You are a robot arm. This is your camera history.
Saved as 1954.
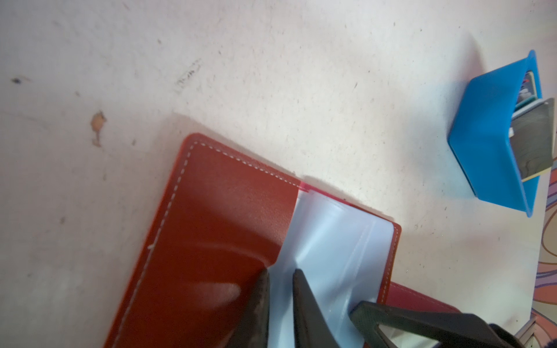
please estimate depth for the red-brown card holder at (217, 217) 8.1 centimeters.
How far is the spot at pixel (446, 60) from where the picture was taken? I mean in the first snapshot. 17.4 centimeters.
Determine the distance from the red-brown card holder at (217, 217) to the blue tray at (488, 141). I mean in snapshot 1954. 21.6 centimeters.
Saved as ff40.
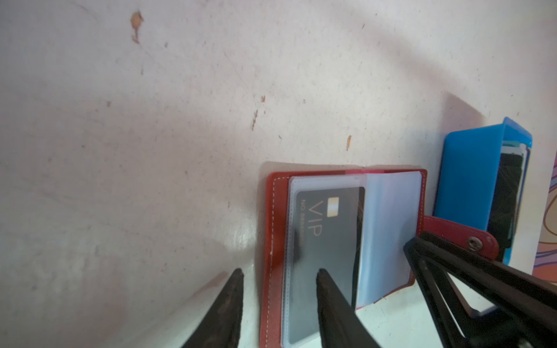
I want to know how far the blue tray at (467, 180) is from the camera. 17.0 centimeters.
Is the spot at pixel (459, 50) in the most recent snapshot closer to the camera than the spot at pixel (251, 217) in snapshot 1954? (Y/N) N.
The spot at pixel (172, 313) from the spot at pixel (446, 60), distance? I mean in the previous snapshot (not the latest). 25.9 centimeters.
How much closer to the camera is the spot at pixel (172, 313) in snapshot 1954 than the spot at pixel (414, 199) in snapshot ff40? 8.3 centimeters.
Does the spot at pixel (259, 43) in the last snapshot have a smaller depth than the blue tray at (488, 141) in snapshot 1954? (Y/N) Y.
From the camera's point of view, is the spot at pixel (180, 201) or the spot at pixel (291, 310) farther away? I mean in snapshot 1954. The spot at pixel (291, 310).
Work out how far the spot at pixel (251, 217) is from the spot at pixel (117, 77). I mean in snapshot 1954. 6.9 centimeters.
